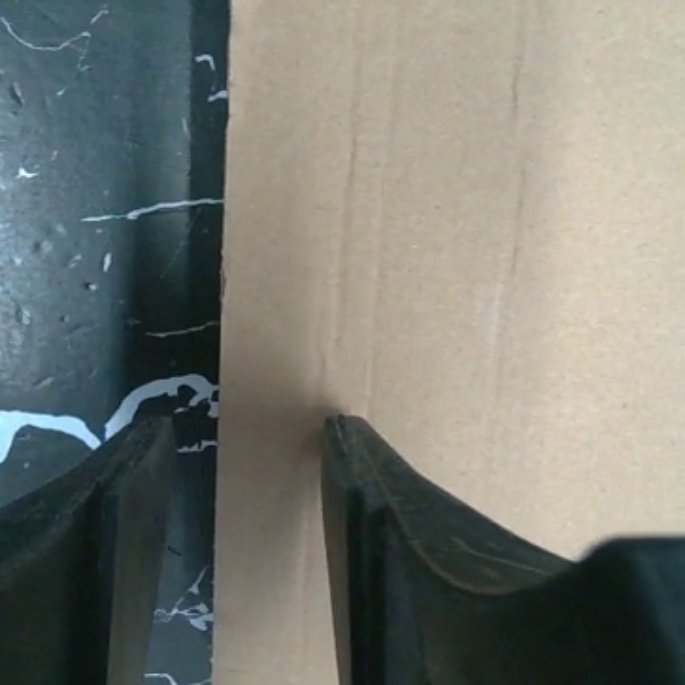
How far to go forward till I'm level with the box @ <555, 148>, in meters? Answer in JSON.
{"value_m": 0.046}
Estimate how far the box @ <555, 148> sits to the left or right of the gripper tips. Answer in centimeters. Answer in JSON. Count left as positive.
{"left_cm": -6.5}
